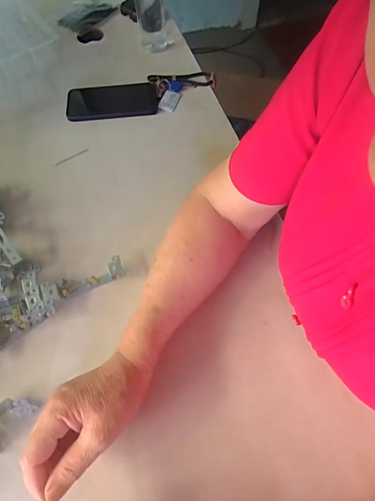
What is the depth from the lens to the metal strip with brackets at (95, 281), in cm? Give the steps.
Opposite edges: (59, 293), (121, 264)
Actual size parallel to the image plane ≈ 9.2 cm
Size in pixels = √((121 - 59)² + (293 - 264)²) = 68 px
Focal length ≈ 310 px
Distance from the camera = focal length × actual size / size in pixels = 310 × 9.2 / 68 = 41.9 cm
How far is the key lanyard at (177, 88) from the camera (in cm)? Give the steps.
Opposite edges: (156, 91), (214, 72)
Actual size parallel to the image plane ≈ 11.5 cm
Size in pixels = √((214 - 156)² + (91 - 72)²) = 61 px
Distance from the camera = focal length × actual size / size in pixels = 310 × 11.5 / 61 = 58.4 cm
